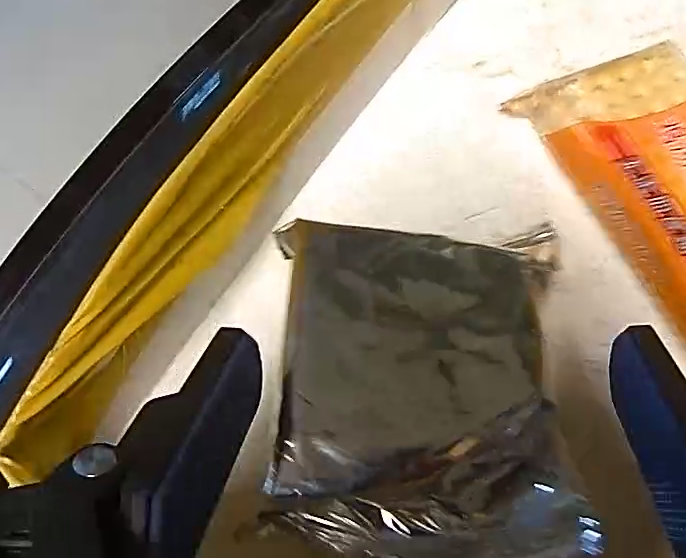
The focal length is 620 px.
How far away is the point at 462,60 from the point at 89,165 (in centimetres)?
13.3

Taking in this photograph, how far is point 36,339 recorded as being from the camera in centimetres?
16.1

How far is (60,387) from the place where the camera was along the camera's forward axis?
0.118 meters

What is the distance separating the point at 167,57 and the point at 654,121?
1.302 meters

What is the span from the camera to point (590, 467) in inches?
5.47

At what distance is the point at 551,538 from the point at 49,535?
0.291 ft

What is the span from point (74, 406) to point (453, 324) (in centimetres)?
8.5

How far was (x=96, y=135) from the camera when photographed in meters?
1.200

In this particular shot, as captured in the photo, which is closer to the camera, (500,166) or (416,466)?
(416,466)

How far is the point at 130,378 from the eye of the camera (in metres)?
0.142

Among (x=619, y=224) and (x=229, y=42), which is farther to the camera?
(x=229, y=42)

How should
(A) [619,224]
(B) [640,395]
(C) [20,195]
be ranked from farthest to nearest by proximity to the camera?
(C) [20,195], (A) [619,224], (B) [640,395]

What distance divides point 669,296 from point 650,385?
6.5 centimetres

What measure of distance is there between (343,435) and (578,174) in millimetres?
100

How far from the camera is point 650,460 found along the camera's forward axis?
0.089 m

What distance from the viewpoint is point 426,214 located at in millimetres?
173

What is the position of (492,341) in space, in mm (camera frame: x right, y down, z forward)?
(31, 14, 129)

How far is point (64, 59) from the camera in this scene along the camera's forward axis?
1.315 metres

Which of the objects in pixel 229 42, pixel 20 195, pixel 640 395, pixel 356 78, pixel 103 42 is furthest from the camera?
pixel 103 42

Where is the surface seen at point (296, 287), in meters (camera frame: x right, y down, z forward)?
(-0.010, 0.002, 0.139)

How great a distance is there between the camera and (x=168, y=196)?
0.430 feet

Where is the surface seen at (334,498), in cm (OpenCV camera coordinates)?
(-0.3, 4.3, 11.7)

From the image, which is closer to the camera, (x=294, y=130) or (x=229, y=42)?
(x=294, y=130)
